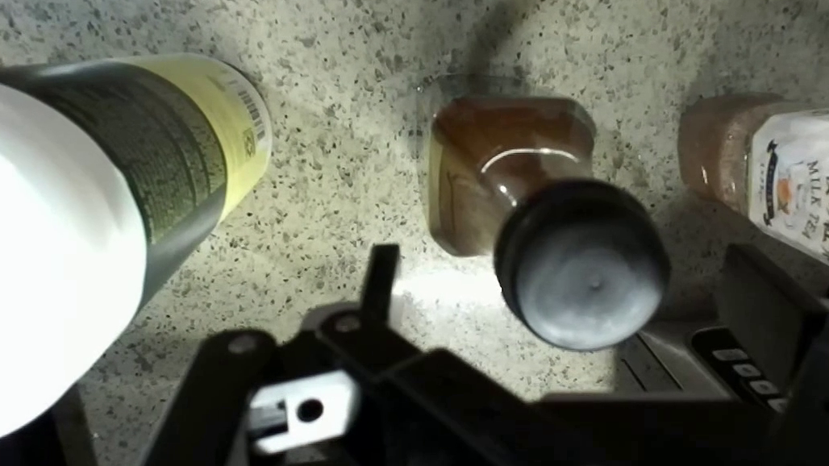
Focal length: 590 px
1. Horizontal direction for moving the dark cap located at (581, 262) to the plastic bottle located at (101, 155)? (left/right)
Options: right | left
left
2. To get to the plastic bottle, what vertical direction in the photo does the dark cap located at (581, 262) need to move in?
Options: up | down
up
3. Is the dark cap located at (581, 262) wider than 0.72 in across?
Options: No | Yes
Yes
